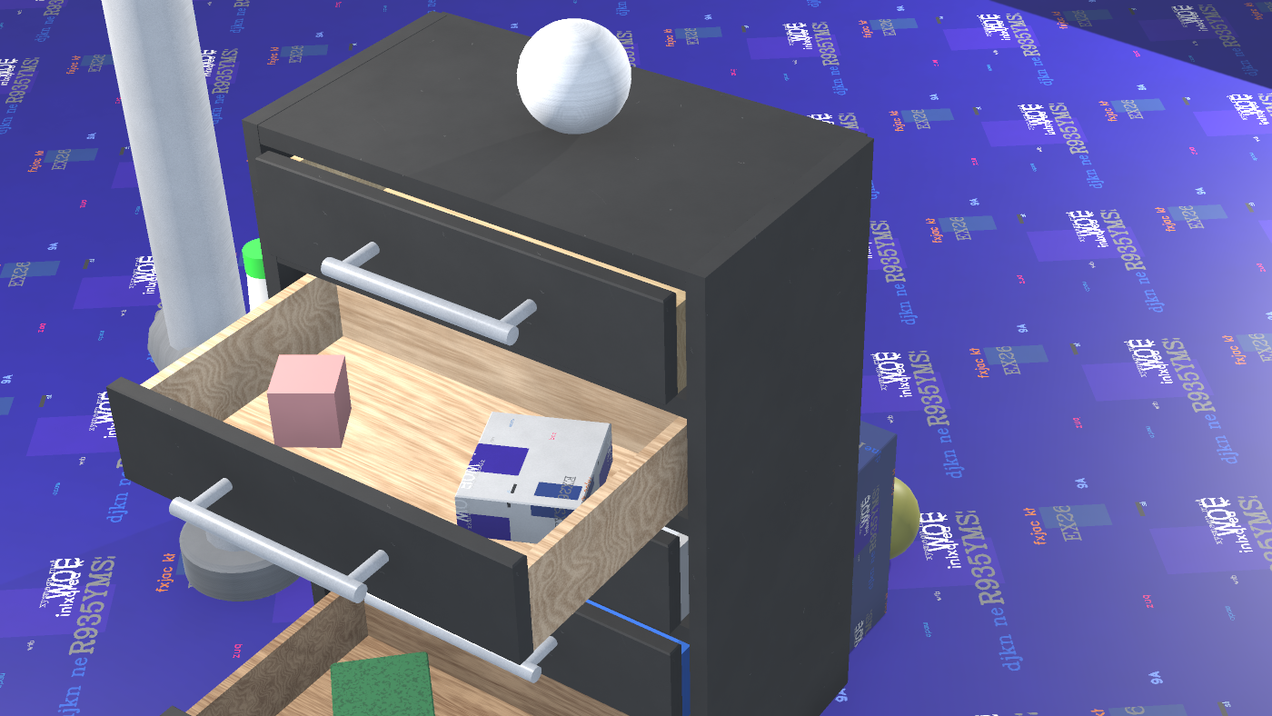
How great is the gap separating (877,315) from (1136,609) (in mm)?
423

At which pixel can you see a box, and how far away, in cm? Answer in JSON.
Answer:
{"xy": [531, 474], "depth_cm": 115.3}

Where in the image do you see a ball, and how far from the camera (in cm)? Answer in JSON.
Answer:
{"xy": [573, 75], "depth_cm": 115.6}

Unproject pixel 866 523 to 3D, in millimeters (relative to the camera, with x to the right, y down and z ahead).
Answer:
(159, 114, 1403)

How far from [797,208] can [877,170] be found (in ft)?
3.013

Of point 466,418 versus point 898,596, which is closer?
point 466,418

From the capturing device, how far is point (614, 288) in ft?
3.584

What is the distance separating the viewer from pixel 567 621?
1261 millimetres

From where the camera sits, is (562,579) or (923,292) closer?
(562,579)

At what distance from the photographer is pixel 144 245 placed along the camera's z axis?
194.5 cm

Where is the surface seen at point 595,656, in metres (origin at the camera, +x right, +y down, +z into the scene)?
(-0.025, 0.185, 1.262)

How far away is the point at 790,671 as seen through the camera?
4.385 feet

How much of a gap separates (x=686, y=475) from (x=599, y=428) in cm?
6.1

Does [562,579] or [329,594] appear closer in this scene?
[562,579]

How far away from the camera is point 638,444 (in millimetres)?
1211

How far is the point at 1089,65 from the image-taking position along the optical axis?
221.0 cm

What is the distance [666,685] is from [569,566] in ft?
0.600

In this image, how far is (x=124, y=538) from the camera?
1582 millimetres

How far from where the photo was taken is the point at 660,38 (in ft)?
7.515
